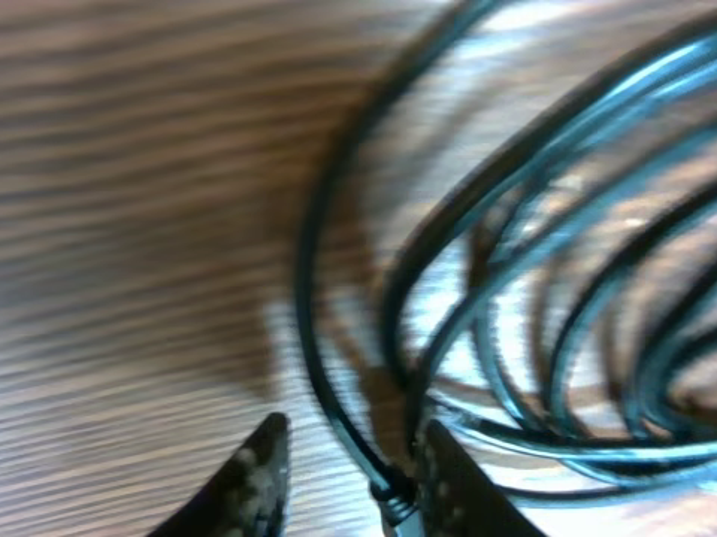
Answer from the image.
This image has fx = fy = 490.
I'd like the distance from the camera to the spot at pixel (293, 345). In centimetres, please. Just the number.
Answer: 10
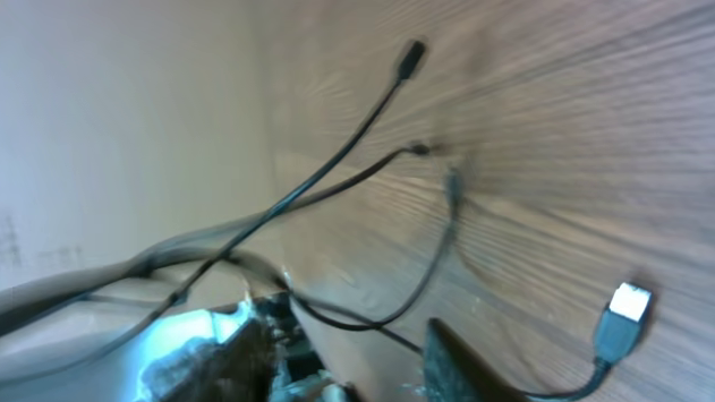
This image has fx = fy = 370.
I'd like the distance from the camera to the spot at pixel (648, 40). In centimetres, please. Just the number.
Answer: 16
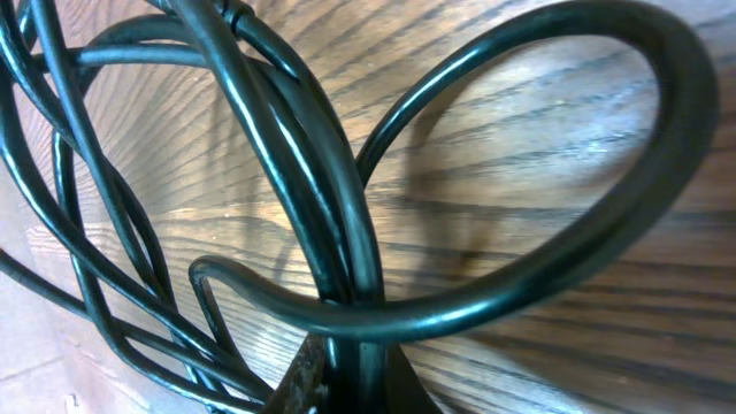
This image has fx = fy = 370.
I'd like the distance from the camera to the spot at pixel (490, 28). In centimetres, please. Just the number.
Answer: 8
